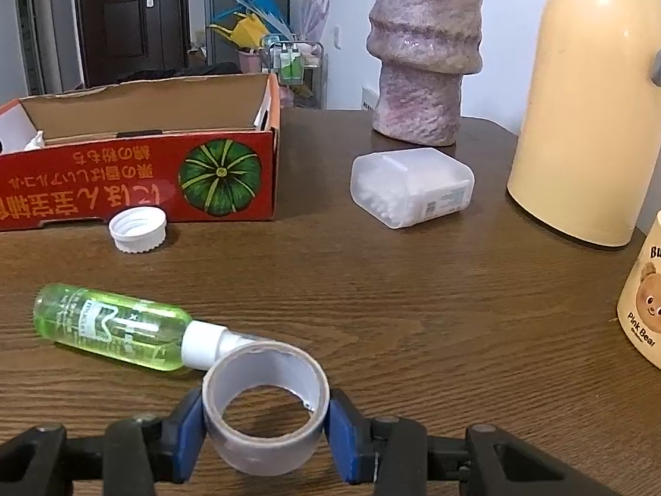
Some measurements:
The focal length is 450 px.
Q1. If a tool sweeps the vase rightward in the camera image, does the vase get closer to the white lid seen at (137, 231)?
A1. no

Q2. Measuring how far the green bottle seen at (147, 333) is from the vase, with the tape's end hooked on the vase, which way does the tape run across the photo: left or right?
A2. left

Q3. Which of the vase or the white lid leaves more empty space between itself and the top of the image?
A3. the white lid

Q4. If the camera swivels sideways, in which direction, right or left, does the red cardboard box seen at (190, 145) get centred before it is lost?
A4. left

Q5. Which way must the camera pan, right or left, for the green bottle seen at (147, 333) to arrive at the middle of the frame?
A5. left

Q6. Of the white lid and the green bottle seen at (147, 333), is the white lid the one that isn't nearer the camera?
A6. yes

